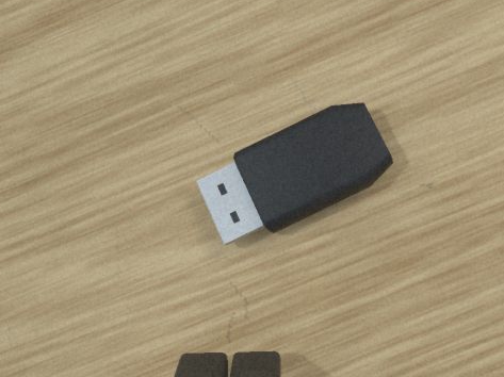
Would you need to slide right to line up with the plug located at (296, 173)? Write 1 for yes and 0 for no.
1
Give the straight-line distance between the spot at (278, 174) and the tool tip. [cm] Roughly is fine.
about 4 centimetres
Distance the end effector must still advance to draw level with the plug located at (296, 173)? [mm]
about 8 millimetres
